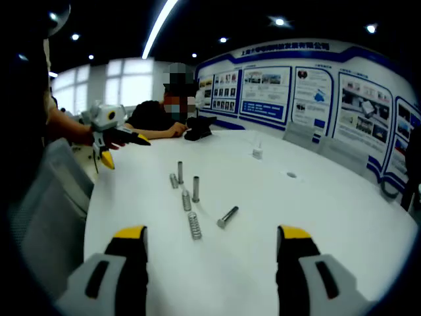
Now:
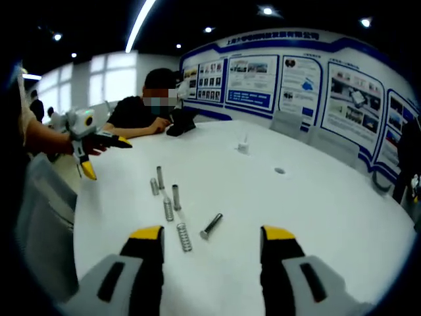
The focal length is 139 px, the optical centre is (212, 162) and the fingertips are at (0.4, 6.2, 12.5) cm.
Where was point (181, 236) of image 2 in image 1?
[191, 224]
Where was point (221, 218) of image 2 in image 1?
[237, 211]
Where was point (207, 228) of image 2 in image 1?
[225, 218]
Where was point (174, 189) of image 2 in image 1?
[195, 181]
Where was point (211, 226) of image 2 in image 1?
[228, 217]
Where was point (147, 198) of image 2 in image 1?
[165, 191]
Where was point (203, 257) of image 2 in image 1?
[218, 244]
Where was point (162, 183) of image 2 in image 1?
[182, 178]
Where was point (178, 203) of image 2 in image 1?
[197, 196]
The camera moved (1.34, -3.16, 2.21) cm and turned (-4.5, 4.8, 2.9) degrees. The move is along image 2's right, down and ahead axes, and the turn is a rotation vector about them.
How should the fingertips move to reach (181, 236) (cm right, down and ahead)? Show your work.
Match in image 1: (191, 224)
Lens distortion: too large to triangulate
Depth by eye ≈ 20.6 cm
Right of the camera ≈ -5.3 cm
Down from the camera ≈ 12.3 cm
Offset = (right, down, depth) - fingertips = (-5.3, 12.3, 20.6) - (0.4, 6.2, 12.5) = (-5.7, 6.1, 8.1) cm
Would closing now pinch that exact spot? no
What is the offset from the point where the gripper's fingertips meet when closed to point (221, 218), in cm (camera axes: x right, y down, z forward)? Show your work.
Match in image 1: (237, 211)
Lens distortion: too large to triangulate
Depth by eye ≈ 24.9 cm
Right of the camera ≈ 1.6 cm
Down from the camera ≈ 10.7 cm
Offset = (right, down, depth) - fingertips = (1.6, 10.7, 24.9) - (0.4, 6.2, 12.5) = (1.2, 4.5, 12.4) cm
Would closing now pinch that exact spot? no
